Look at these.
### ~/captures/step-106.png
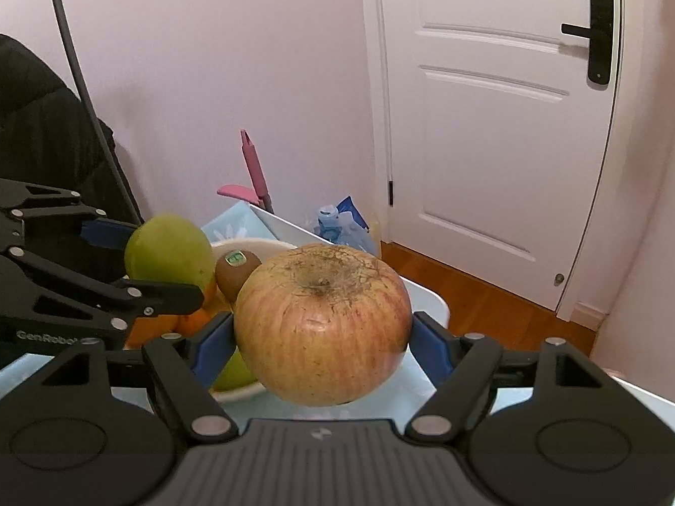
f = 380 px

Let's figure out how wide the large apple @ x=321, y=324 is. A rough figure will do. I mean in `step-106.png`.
about 6 centimetres
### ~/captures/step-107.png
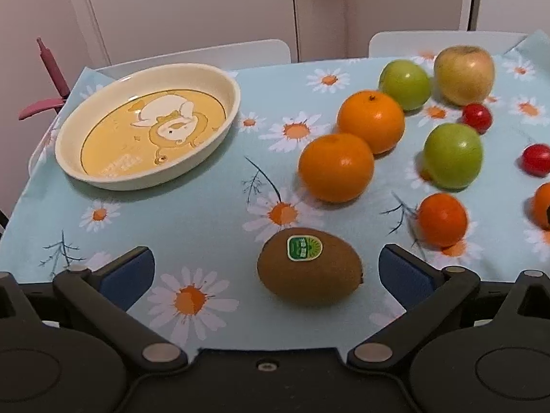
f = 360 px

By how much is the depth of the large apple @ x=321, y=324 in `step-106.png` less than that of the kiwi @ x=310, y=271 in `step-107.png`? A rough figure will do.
9 centimetres
